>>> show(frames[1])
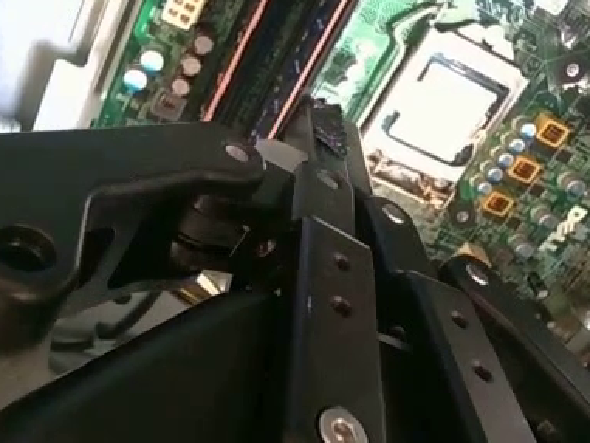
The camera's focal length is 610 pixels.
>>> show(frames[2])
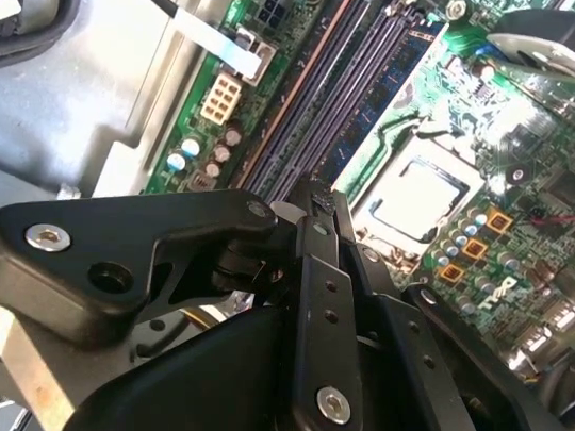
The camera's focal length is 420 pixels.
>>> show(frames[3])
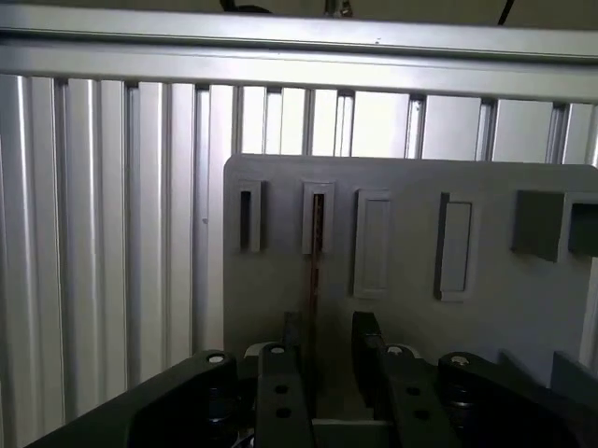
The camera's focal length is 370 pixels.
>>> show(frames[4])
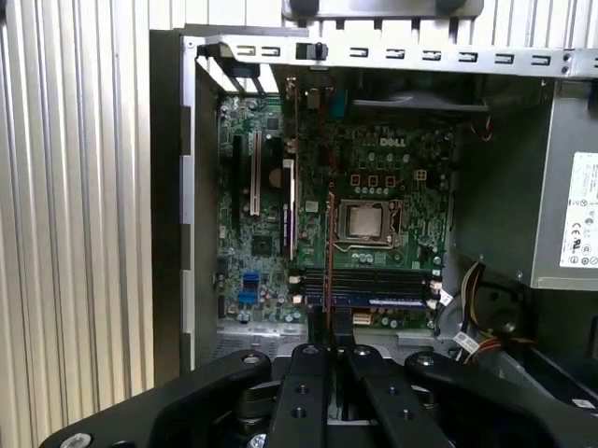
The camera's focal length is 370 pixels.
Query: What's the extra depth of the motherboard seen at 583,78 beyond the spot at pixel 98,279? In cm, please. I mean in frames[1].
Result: About 13.9 centimetres further away.
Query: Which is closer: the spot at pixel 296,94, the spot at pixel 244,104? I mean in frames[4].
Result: The spot at pixel 296,94 is the nearer one.
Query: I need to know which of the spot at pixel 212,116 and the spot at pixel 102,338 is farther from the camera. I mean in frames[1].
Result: That would be the spot at pixel 102,338.
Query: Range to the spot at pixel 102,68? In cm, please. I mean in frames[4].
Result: It's about 39.2 centimetres away.
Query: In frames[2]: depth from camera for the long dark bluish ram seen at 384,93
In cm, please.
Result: I'd estimate 18.0 centimetres.
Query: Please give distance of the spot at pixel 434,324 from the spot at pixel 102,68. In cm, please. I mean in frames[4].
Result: Close to 45.6 centimetres.
